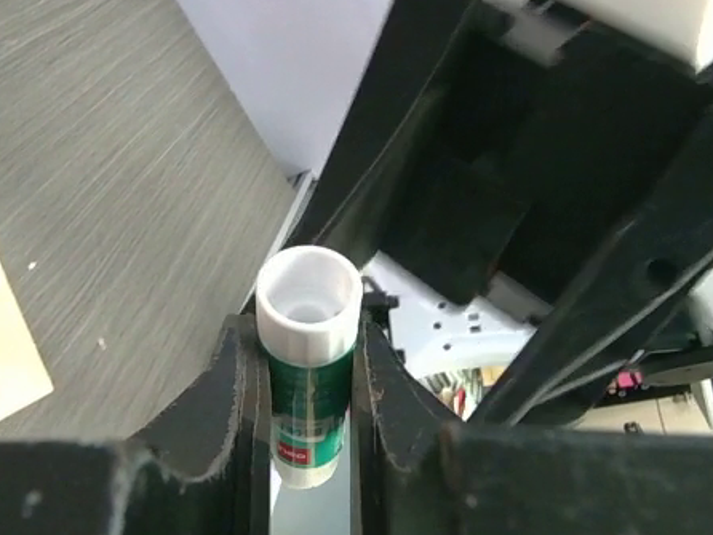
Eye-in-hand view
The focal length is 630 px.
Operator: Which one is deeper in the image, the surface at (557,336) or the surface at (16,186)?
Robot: surface at (16,186)
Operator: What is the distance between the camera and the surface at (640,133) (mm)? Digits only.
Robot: 165
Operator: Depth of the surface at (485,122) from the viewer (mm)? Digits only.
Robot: 184
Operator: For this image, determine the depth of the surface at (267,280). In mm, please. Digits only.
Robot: 113
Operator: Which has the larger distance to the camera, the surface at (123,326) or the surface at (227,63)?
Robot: surface at (227,63)
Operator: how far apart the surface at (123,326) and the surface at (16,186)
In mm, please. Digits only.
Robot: 124
